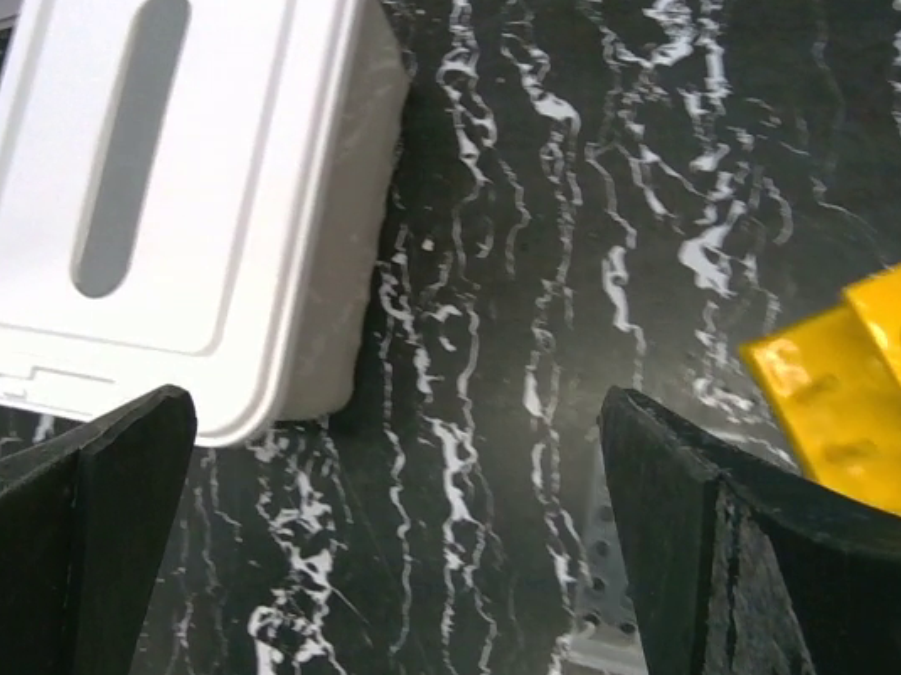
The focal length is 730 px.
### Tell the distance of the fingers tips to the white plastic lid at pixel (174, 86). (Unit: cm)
About 29.1 cm.

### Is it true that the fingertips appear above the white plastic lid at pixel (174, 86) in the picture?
No.

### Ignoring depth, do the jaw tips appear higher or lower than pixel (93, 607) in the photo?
Higher.

